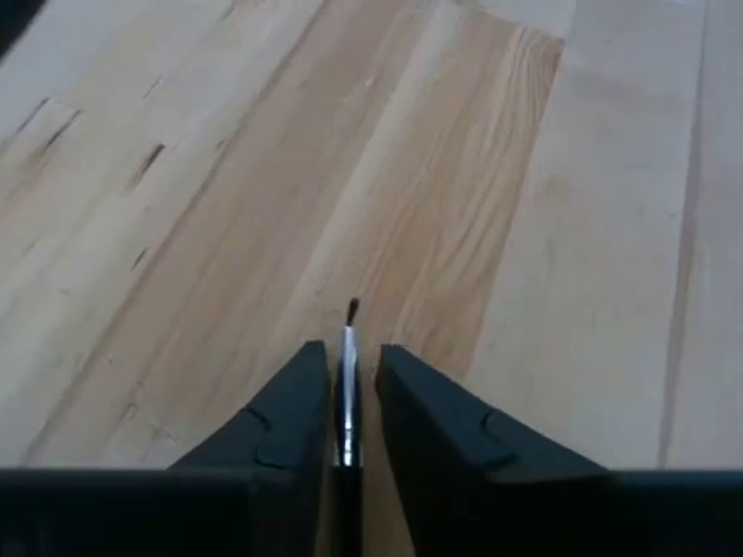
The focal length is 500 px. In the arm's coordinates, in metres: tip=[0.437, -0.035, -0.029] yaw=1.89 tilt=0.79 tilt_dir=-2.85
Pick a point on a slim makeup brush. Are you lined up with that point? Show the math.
Slim makeup brush: at (350, 379)
Going straight down, the gripper lands at: (356, 370)
Gap right in the picture ≈ -0.004 m
Gap up in the picture ≈ -0.008 m
Picture right, in the arm's axes = (cos(yaw), sin(yaw)) = (cos(1.89), sin(1.89)) = (-0.314, 0.949)
Picture up, in the arm's axes = (-sin(yaw), cos(yaw)) = (-0.949, -0.314)
Move = gap right × picture right + gap up × picture up = -0.004 × (-0.314, 0.949) + (-0.008) × (-0.949, -0.314) = (0.009, -0.001) m
Target = tip + move = (0.437, -0.035) + (0.009, -0.001) = (0.446, -0.036) m
Distance to move = √(0.009² + (-0.001)²) = 0.009 m
Lined up (within 0.02 m)? 0.009 < 0.02, so yes
